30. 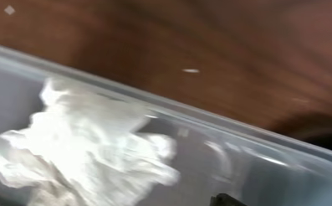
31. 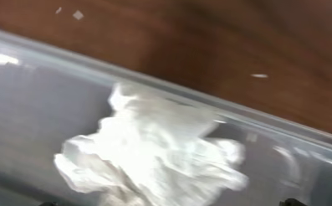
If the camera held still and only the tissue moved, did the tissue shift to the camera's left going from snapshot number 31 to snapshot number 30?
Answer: yes
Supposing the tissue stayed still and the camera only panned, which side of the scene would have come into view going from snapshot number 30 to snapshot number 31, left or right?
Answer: left
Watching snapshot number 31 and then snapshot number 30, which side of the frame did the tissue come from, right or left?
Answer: right
